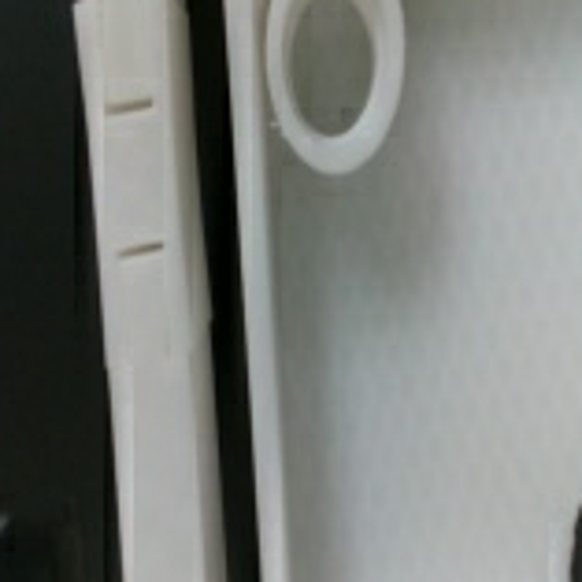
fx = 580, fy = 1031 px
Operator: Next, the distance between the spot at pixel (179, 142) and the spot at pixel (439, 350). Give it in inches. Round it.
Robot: 3
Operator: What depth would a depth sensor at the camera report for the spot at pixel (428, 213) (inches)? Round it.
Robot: 7
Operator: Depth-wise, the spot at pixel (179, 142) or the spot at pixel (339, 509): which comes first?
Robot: spot at pixel (179, 142)
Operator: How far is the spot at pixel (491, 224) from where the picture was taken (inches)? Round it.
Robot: 7
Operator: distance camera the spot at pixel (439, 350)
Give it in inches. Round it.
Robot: 7
